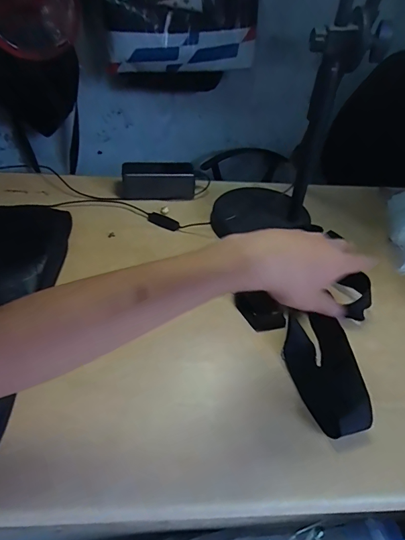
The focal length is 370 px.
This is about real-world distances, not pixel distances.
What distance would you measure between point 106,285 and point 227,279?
93 mm

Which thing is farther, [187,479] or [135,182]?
[135,182]

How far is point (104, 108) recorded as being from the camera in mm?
1088

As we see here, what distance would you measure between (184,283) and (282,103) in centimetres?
111.0

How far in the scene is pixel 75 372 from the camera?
0.403m

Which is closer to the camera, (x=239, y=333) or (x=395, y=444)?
(x=395, y=444)

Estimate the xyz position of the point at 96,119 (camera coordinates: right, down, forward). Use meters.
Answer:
(-0.317, -0.449, 1.116)

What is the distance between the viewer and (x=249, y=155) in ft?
4.284

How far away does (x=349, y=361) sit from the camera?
16.12 inches

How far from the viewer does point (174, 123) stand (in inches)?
46.85

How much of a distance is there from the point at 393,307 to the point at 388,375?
12.9 cm

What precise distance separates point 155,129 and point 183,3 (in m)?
0.435

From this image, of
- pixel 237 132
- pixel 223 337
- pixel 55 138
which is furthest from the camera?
pixel 237 132

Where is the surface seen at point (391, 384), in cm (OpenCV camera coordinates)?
(21.8, 13.2, 43.1)

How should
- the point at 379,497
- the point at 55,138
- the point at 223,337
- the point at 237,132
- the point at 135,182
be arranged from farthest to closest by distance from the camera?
the point at 237,132 > the point at 55,138 > the point at 135,182 > the point at 223,337 > the point at 379,497

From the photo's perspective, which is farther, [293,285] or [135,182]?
[135,182]

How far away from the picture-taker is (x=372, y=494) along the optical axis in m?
0.347

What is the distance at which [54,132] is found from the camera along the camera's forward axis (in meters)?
1.088

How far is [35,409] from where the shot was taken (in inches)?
14.73

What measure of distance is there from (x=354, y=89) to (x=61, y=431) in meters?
1.143

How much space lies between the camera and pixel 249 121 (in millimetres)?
1197

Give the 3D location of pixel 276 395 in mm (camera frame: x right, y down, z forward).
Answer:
(82, 139, 412)

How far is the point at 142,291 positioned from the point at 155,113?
3.278ft
